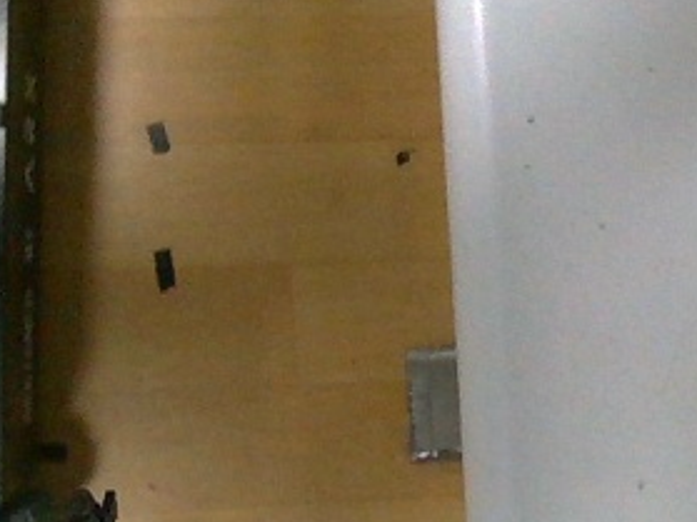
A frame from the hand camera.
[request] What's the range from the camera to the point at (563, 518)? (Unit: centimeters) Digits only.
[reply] 26.2
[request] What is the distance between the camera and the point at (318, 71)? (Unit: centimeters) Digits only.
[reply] 98.4
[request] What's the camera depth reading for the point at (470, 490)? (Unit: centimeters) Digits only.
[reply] 26.0
